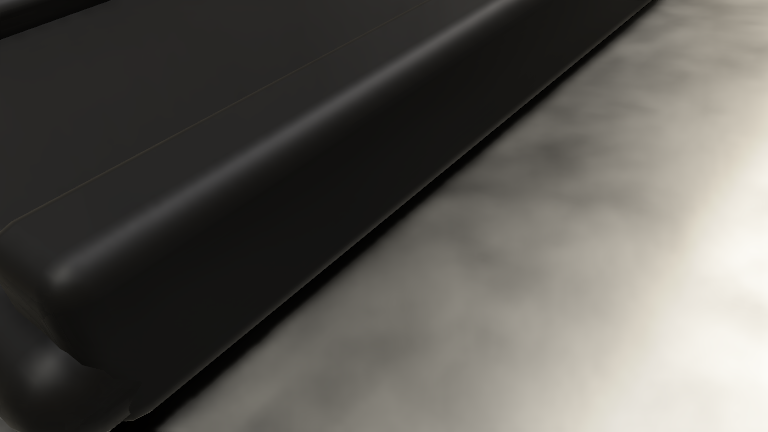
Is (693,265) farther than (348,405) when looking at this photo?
Yes

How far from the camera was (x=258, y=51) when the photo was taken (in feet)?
1.16

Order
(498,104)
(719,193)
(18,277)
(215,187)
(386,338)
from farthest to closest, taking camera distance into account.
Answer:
(498,104) → (719,193) → (386,338) → (215,187) → (18,277)

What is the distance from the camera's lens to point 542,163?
301 mm

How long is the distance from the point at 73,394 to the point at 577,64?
32.2cm

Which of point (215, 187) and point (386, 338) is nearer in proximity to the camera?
point (215, 187)

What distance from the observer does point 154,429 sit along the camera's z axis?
0.663 feet

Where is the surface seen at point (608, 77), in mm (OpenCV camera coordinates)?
(128, -79, 366)

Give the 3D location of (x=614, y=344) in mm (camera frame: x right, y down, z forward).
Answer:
(74, 41, 208)

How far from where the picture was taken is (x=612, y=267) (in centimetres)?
23.7

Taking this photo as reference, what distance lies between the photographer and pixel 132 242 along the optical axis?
0.18 metres

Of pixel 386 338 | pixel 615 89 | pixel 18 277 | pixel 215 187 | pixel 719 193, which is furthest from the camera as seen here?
pixel 615 89

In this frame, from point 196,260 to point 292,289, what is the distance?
4.8 centimetres

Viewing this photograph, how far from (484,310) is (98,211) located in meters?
0.13

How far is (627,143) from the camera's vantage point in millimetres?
306

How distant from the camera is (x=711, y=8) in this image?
0.43m

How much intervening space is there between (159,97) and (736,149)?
0.897ft

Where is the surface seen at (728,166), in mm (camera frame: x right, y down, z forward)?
(150, -22, 281)

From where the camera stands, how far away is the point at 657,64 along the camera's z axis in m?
0.37

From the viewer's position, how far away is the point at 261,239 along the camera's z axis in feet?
0.70

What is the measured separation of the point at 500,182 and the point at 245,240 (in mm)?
131

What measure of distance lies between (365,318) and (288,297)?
2.9 cm

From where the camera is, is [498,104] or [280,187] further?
[498,104]
